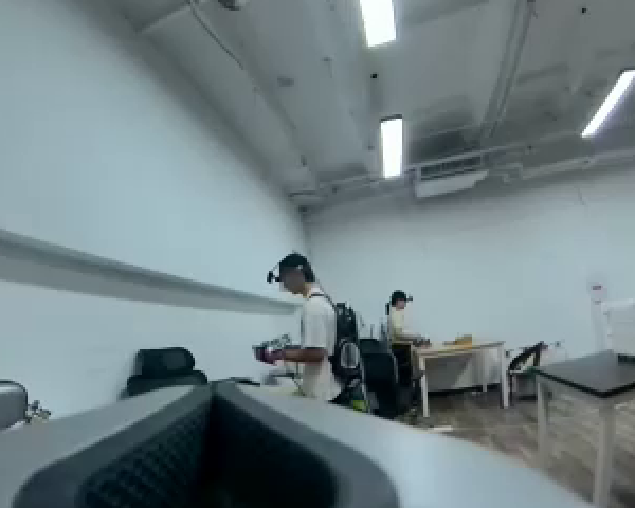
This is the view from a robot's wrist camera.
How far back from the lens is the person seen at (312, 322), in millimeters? roughly 1871 millimeters
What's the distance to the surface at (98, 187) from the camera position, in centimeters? roughly 118 centimeters
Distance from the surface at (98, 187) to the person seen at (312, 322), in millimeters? roughly 1357 millimeters
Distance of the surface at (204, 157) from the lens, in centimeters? roughly 230 centimeters
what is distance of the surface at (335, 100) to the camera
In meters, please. roughly 3.23 meters
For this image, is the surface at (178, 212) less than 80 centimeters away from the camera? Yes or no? no
